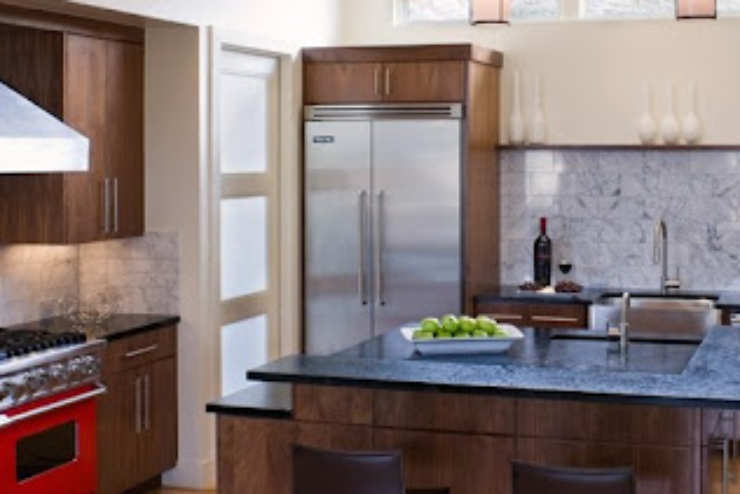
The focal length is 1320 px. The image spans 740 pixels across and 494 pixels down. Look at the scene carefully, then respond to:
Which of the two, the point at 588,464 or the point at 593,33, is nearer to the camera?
the point at 588,464

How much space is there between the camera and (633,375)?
4.01 metres

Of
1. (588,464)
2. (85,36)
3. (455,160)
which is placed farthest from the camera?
(455,160)

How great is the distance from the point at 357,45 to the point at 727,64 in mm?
2235

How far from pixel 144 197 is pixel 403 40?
2.18 metres

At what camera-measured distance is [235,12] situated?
690cm

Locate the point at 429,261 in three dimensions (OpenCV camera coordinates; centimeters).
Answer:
(34, 8, 743)

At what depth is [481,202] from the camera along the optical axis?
7.56 metres

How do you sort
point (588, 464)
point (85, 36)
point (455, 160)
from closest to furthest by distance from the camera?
point (588, 464) < point (85, 36) < point (455, 160)

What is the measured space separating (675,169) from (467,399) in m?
3.95

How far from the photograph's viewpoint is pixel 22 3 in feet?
18.6

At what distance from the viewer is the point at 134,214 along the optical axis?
21.8 ft

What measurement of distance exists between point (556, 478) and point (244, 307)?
3913 millimetres

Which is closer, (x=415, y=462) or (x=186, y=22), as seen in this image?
(x=415, y=462)

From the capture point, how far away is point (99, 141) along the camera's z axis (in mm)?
6352

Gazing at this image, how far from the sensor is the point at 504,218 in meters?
8.02

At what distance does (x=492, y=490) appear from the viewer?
4079 millimetres

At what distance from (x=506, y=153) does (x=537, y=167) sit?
212 millimetres

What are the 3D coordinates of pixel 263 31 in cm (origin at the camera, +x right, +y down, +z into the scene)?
(-56, -114, 720)

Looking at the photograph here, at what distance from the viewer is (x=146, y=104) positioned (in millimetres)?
6716

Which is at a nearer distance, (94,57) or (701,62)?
(94,57)

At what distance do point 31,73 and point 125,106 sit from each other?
551 millimetres

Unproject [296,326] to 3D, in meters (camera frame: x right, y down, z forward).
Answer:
(-0.42, 0.46, 7.61)
